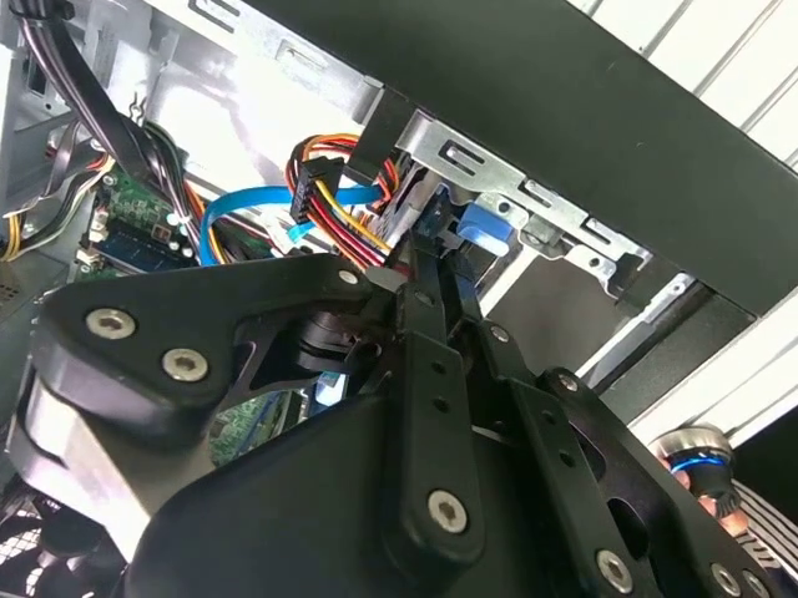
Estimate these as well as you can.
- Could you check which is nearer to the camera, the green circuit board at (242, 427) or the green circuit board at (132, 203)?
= green circuit board at (132, 203)
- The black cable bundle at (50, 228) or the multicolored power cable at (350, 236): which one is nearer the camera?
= multicolored power cable
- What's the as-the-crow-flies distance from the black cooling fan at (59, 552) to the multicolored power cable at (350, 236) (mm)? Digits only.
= 319
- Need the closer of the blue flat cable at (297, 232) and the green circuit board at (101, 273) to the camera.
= blue flat cable
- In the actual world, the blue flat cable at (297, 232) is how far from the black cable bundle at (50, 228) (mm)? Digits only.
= 181
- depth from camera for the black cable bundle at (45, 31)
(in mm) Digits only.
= 150
